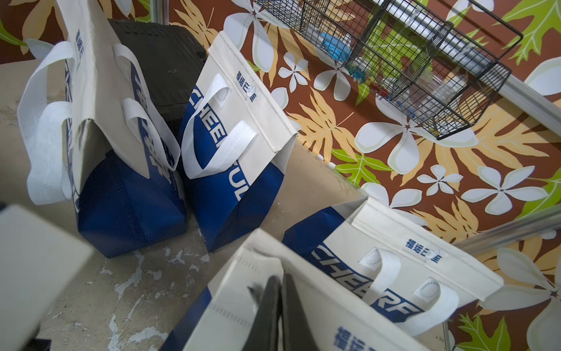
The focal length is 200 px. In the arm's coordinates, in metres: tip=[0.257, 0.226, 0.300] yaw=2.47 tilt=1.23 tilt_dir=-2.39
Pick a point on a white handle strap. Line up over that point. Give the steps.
White handle strap: pixel (234, 144)
Spot straight below the gripper: (206, 339)
Offset right in the picture ≈ -0.034 m, after correcting for the viewing angle (in raw pixels, the point is right of the landing spot)
Offset up in the picture ≈ 0.155 m
Picture right, in the arm's axes = (cos(yaw), sin(yaw)) = (cos(2.47), sin(2.47)) = (-0.783, 0.622)
Picture up, in the arm's axes = (-sin(yaw), cos(yaw)) = (-0.622, -0.783)
Move = offset right × picture right + offset up × picture up = -0.034 × (-0.783, 0.622) + 0.155 × (-0.622, -0.783) = (-0.070, -0.143) m
Target = tip + move = (0.257, 0.226) + (-0.070, -0.143) = (0.187, 0.083) m
Distance to move = √((-0.070)² + (-0.143)²) = 0.159 m
Lined up before the move (within 0.02 m)? 0.159 ≥ 0.02, so no
